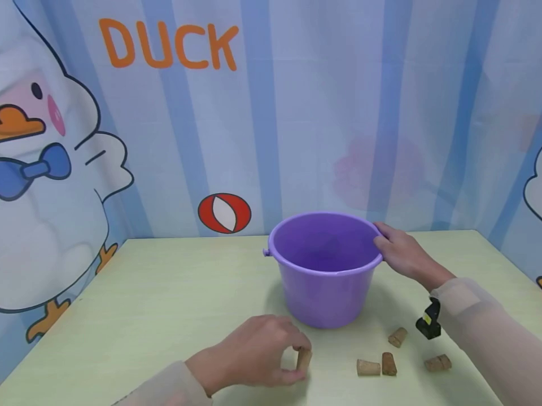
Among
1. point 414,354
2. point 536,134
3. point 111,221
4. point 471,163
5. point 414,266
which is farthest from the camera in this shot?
point 111,221

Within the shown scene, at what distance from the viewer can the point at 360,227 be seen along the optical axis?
1.898 ft

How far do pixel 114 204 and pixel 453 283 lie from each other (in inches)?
30.50

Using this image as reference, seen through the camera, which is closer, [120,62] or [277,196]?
[120,62]

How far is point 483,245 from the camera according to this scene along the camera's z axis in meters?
0.702

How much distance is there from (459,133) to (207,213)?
2.176 feet

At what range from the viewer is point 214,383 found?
0.349m

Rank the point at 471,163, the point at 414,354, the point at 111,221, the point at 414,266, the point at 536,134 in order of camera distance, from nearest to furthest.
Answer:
the point at 414,266 → the point at 414,354 → the point at 536,134 → the point at 471,163 → the point at 111,221

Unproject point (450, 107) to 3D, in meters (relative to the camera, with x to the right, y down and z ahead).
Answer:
(0.404, -0.239, 0.629)

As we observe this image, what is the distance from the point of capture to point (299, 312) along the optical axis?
1.759 ft

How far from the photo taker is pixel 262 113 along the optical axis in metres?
0.660

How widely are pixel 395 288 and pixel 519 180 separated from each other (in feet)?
1.305

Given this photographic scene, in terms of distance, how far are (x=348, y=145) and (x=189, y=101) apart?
37.8cm

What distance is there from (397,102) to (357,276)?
1.412 feet

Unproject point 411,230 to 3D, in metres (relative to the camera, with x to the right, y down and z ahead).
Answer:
(0.401, 0.088, 0.806)

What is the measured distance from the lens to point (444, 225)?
0.809m

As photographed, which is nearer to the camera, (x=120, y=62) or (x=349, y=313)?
(x=349, y=313)

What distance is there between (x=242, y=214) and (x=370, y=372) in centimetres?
49.3

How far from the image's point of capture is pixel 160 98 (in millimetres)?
653

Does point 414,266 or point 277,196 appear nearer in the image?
point 414,266

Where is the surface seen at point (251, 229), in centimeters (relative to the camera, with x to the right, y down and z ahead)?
(-5.5, 8.4, 83.9)

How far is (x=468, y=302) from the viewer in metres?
0.342

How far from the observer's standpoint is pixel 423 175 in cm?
71.7
